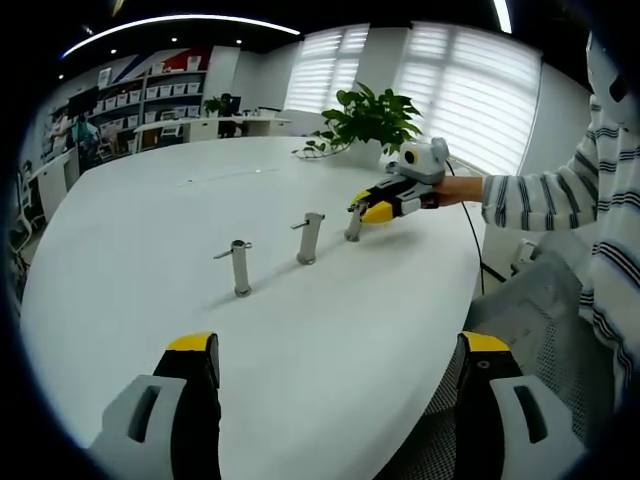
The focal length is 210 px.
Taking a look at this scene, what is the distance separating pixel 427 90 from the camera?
1.776m

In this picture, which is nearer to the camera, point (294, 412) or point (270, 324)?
point (294, 412)

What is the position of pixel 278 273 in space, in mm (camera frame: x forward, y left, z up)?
(246, 66, -35)

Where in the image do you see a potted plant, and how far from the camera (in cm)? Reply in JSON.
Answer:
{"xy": [371, 117], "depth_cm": 66.1}

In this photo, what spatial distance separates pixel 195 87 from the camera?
2.847 m

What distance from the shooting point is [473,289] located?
30.5 centimetres

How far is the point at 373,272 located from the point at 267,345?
0.570 ft

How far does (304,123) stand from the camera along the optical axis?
10.541 feet

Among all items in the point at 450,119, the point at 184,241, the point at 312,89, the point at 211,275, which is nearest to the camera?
the point at 211,275

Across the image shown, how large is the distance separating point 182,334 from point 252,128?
12.302 feet

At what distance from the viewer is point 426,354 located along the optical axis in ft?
0.628

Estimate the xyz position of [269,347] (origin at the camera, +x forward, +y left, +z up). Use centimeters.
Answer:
(16.8, 5.7, -9.2)

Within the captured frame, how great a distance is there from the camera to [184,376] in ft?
0.182

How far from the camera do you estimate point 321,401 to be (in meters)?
0.137

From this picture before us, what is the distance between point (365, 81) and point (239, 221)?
293.4 cm

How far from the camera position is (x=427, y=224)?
1.587 feet

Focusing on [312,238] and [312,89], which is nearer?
[312,238]

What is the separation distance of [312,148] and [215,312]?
2.163ft

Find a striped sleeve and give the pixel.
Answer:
[545, 190]
